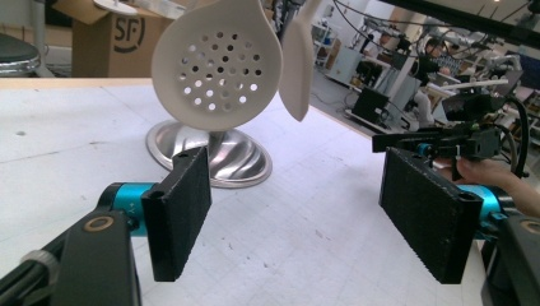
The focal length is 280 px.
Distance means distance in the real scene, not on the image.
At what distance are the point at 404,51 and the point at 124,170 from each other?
3.707 metres

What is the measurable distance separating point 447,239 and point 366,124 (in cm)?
311.0

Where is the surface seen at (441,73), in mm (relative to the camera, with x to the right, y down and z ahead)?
(1893, -879, 3035)

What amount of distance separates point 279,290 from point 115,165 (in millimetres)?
180

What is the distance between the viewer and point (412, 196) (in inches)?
3.33

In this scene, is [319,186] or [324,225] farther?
[319,186]

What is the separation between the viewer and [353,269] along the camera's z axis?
241mm

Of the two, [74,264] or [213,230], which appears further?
[213,230]

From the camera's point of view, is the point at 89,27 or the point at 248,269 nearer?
the point at 248,269

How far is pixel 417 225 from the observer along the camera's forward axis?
8.2 centimetres

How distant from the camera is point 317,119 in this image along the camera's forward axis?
0.597 meters

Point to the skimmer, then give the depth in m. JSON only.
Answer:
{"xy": [219, 63], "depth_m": 0.251}

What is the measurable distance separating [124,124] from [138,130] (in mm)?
19

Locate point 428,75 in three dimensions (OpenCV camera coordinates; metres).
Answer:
(1.775, -0.862, 3.079)

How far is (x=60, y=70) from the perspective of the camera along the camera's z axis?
5.750ft

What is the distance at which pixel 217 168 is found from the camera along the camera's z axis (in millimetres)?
292

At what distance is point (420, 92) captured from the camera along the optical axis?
3152 mm

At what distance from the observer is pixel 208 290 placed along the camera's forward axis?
179mm
